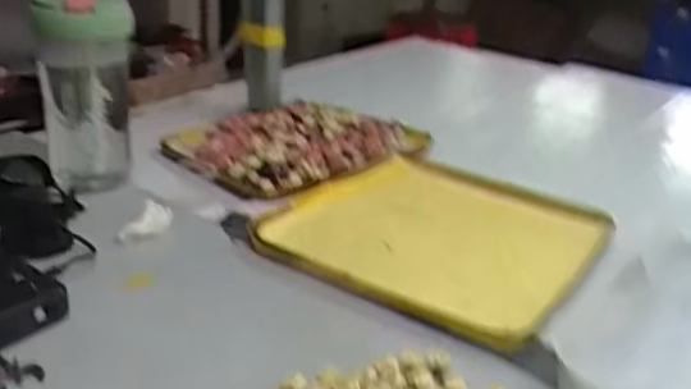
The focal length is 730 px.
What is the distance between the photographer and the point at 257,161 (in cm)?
71.9

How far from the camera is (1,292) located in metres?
0.469

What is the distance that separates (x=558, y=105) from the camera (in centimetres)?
119.5

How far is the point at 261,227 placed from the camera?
0.598 m

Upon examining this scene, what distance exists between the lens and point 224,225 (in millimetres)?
636

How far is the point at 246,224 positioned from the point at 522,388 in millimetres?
259

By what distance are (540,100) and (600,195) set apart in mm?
201

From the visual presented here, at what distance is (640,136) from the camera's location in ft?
3.711

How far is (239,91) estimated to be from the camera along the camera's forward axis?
3.392ft

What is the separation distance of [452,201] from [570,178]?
1.665ft

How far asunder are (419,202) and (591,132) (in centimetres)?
59.7

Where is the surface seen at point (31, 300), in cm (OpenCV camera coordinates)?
(-20.0, 6.7, 46.5)

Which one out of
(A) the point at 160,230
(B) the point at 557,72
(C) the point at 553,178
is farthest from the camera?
(B) the point at 557,72

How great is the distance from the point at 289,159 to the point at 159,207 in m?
0.156

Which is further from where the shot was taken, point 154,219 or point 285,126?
point 285,126

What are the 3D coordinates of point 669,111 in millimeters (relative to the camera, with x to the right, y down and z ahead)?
(489, -124, 1099)

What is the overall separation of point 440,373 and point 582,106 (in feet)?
2.796

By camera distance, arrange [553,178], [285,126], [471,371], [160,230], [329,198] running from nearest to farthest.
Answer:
[471,371] → [160,230] → [329,198] → [285,126] → [553,178]

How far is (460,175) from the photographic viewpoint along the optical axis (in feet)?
2.332

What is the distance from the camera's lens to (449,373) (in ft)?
1.470

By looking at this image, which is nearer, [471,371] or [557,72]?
[471,371]

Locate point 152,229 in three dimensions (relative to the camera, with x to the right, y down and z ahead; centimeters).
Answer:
(-15.7, 2.9, 59.3)

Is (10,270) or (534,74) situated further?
(534,74)
